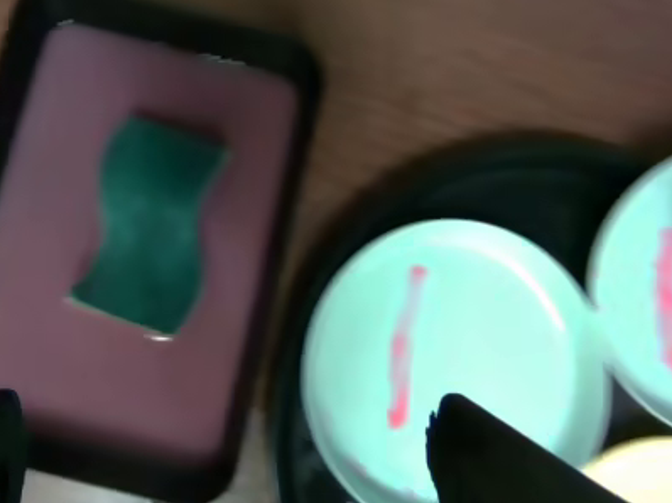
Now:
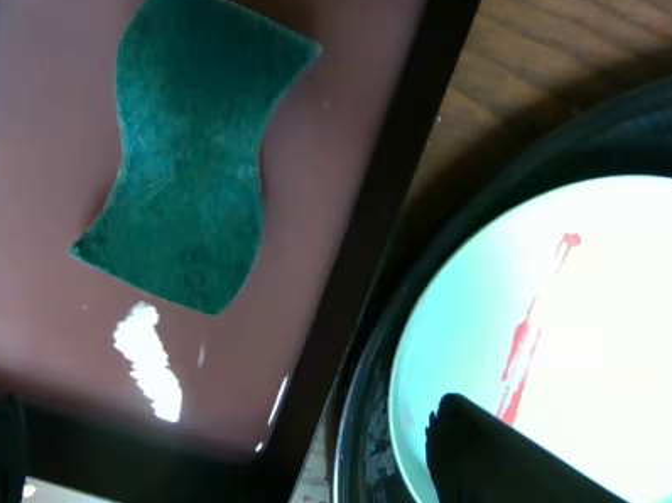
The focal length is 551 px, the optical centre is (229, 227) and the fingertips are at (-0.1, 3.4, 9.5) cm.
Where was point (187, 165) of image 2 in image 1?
[147, 233]
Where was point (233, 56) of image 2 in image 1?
[174, 160]
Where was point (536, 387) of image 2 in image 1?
[416, 385]
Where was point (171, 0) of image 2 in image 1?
[134, 130]
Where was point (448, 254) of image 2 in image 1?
[330, 283]
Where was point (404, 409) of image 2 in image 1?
[324, 415]
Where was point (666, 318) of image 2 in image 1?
[500, 322]
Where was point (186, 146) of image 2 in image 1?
[146, 220]
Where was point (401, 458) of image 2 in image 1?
[328, 455]
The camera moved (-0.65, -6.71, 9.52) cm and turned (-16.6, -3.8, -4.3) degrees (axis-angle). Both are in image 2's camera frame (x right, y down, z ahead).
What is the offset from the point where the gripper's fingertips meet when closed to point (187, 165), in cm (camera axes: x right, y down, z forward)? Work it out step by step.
Same point in image 1: (147, 233)
Lens distortion: small
With the camera's turn undone = (147, 233) rotated by (16.6, 3.8, 4.3) degrees = (188, 65)
Shift in y = 65 − 165 = -100 px
Pixels from centre = 65 − 227 = -162 px
Depth = (focal length × move down − pixels from centre × move ahead) / shift = (551 × (-6.71) − (-162) × 9.52) / (-100) = (-3697.21 − (-1542.24)) / (-100) = -2154.97 / (-100) = 21.5 cm
Right of the camera = (x − centre x) × depth / focal length = (187 − 229) × 21.5 / 551 = -1.6 cm
Down from the camera = (y − centre y) × depth / focal length = (165 − 227) × 21.5 / 551 = -2.4 cm
Offset = (right, down, depth) − fingertips = (-1.6, -2.4, 21.5) − (-0.1, 3.4, 9.5) = (-1.5, -5.8, 12.0) cm
Between the fingers? no
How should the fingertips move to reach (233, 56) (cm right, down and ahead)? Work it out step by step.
Same point in image 1: (174, 160)
Lens distortion: small
With the camera's turn undone = (174, 160) rotated by (16.6, 3.8, 4.3) degrees = (220, -15)
Shift in y = -15 − 56 = -71 px
Pixels from centre = -15 − 227 = -242 px
Depth = (focal length × move down − pixels from centre × move ahead) / shift = (551 × (-6.71) − (-242) × 9.52) / (-71) = (-3697.21 − (-2303.84)) / (-71) = -1393.37 / (-71) = 19.6 cm
Right of the camera = (x − centre x) × depth / focal length = (233 − 229) × 19.6 / 551 = 0.1 cm
Down from the camera = (y − centre y) × depth / focal length = (56 − 227) × 19.6 / 551 = -6.1 cm
Offset = (right, down, depth) − fingertips = (0.1, -6.1, 19.6) − (-0.1, 3.4, 9.5) = (0.2, -9.5, 10.1) cm
Between the fingers? no
